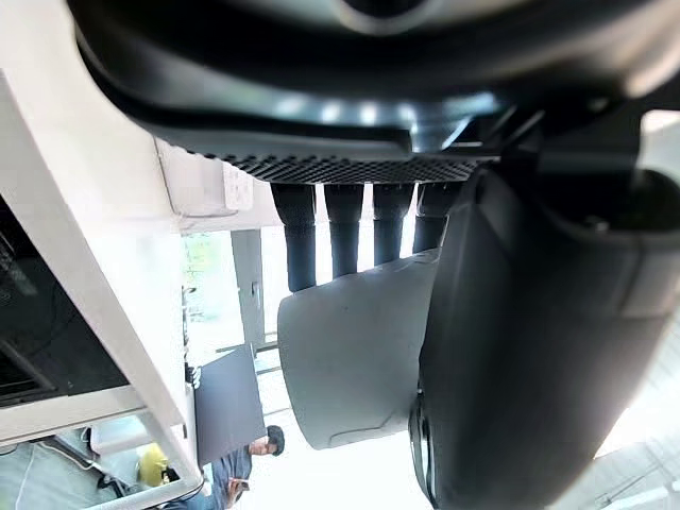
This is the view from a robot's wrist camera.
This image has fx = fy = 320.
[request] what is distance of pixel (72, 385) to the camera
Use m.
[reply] Approx. 0.489 meters.
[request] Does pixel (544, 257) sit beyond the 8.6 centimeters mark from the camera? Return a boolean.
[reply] False
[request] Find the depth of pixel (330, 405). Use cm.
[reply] Approx. 9.5 centimeters.
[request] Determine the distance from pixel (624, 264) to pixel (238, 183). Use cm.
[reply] Approx. 94.2 centimeters.
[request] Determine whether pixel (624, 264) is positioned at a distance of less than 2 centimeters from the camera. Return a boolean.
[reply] False
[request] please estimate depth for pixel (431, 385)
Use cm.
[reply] Approx. 6.8 centimeters.
